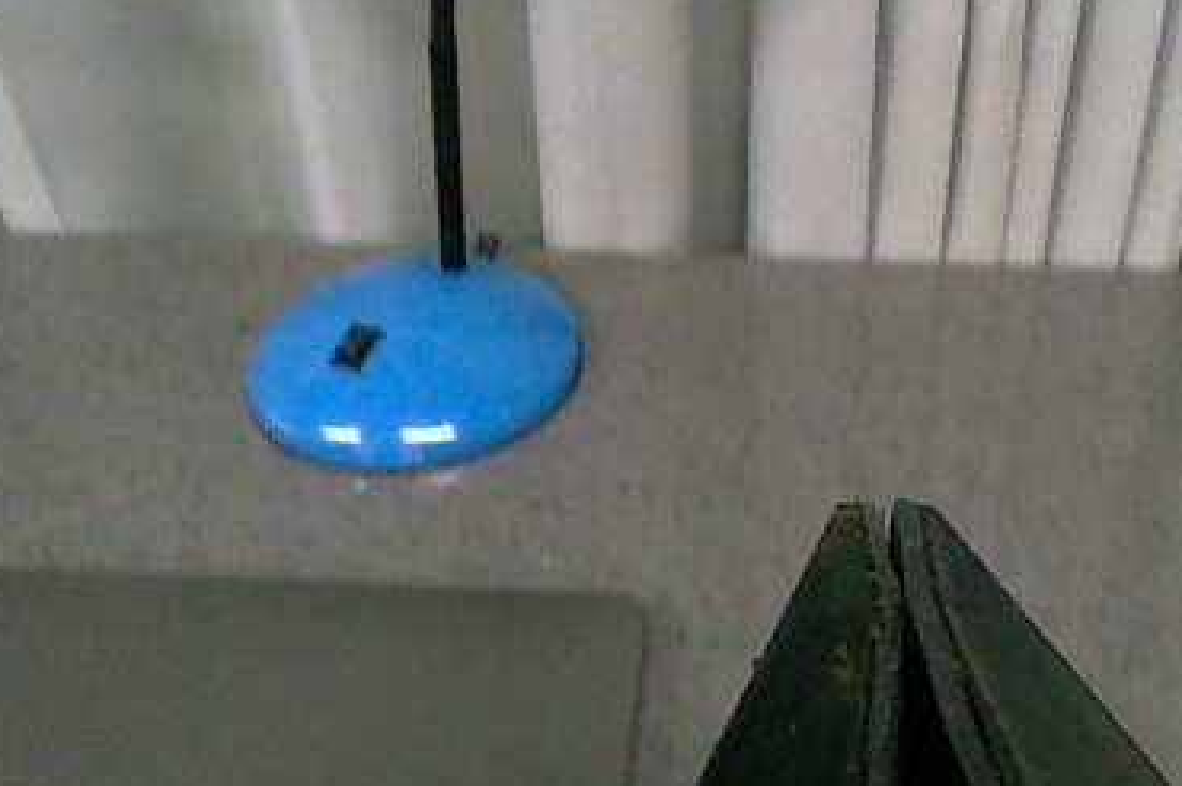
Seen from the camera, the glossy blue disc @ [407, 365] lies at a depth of 19.9 inches.
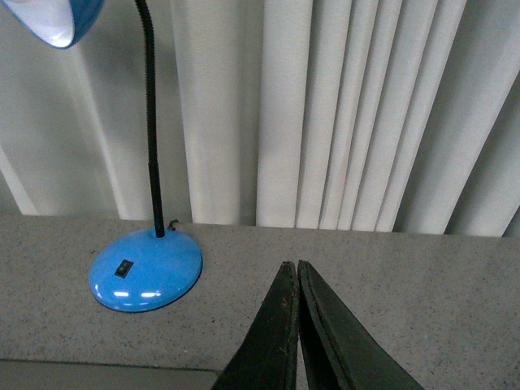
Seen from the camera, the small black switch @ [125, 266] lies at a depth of 14.9 inches.
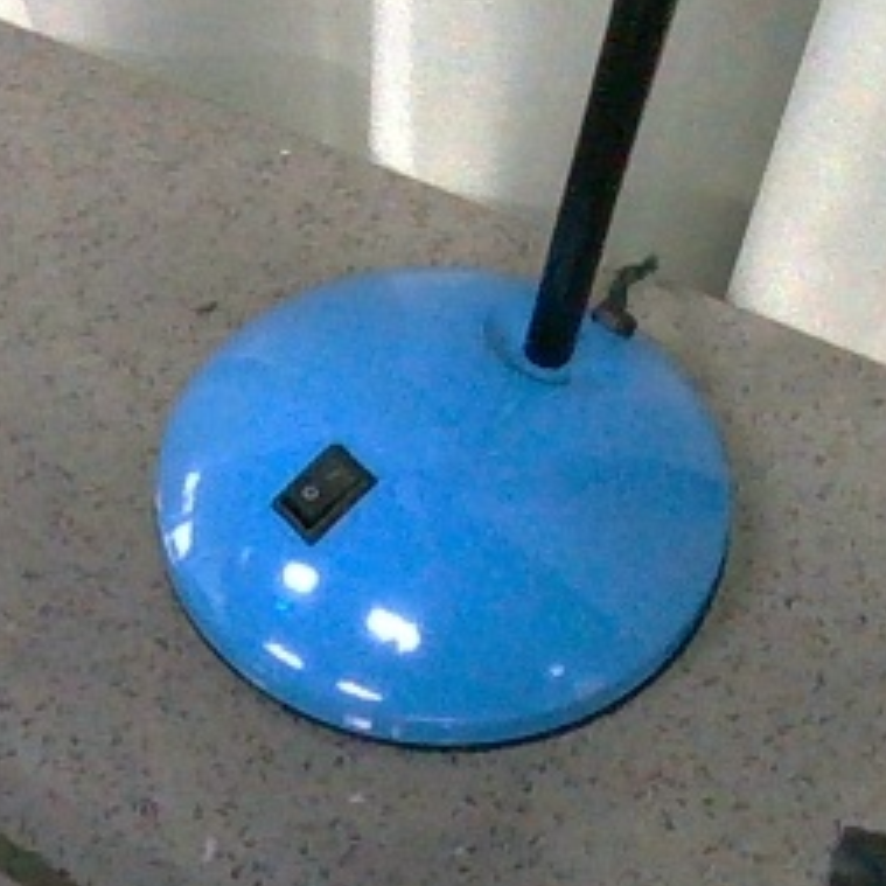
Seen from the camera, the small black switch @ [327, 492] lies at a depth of 12.3 inches.
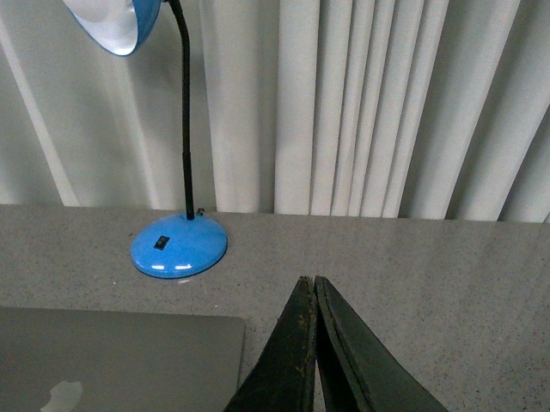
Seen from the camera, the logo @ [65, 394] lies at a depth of 12.4 inches.
